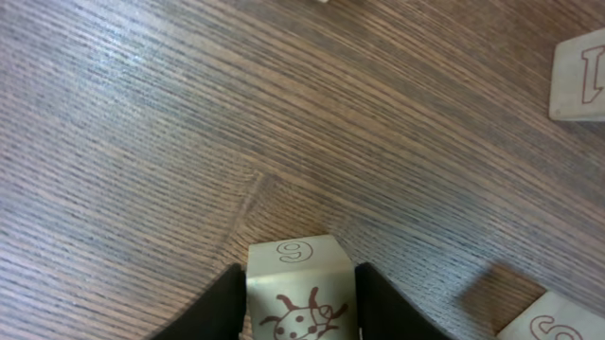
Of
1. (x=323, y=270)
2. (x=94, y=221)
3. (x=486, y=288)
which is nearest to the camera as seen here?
(x=323, y=270)

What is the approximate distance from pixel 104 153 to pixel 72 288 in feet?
0.160

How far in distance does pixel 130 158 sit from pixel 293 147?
0.057 m

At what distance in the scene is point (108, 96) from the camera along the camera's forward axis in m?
0.103

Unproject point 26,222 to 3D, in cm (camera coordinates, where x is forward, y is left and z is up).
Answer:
(10.3, 9.3, -1.8)

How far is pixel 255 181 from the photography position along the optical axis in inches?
4.41

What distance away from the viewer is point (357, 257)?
119mm

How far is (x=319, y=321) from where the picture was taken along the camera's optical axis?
3.29 inches

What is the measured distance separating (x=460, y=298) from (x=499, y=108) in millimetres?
79

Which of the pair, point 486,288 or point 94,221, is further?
point 486,288

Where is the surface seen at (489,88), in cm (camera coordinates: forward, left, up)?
(12.0, -7.4, 3.2)

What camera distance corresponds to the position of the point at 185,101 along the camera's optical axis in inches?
4.21

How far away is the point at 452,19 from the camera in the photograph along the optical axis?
0.381ft

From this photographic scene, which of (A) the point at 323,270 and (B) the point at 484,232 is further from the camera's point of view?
(B) the point at 484,232

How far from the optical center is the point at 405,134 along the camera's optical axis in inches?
4.62

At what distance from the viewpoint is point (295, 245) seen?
0.106 metres

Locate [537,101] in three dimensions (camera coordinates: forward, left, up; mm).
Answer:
(123, -95, 28)

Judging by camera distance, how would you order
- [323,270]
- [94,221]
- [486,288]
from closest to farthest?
[323,270], [94,221], [486,288]

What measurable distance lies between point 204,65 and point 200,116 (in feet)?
0.057

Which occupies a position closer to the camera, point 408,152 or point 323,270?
point 323,270

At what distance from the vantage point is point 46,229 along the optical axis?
104 mm

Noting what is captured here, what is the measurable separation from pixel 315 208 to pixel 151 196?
59mm

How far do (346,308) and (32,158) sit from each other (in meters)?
0.112
